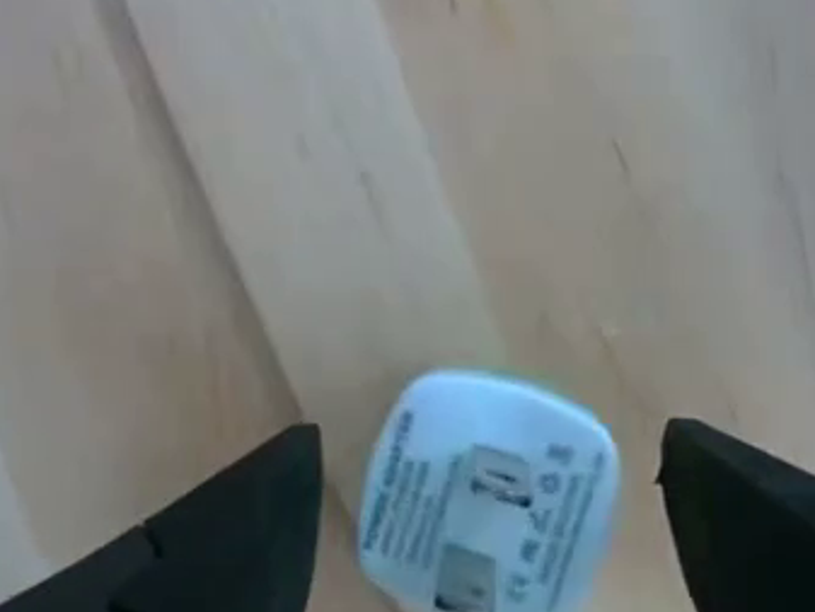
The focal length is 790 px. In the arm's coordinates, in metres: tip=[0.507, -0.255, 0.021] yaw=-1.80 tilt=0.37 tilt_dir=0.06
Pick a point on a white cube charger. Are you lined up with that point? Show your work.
White cube charger: pixel (487, 504)
Going straight down, the gripper lands at: (510, 463)
Offset right in the picture ≈ -0.003 m
Offset up in the picture ≈ -0.006 m
Picture right, in the arm's axes = (cos(yaw), sin(yaw)) = (cos(-1.80), sin(-1.80)) = (-0.227, -0.974)
Picture up, in the arm's axes = (-sin(yaw), cos(yaw)) = (0.974, -0.227)
Move = offset right · picture right + offset up · picture up = -0.003 · (-0.227, -0.974) + (-0.006) · (0.974, -0.227) = (-0.005, 0.004) m
Goal = tip + move = (0.507, -0.255) + (-0.005, 0.004) = (0.502, -0.251) m
Distance to move = √((-0.005)² + 0.004²) = 0.006 m
Lined up (within 0.02 m)? 0.006 < 0.02, so yes
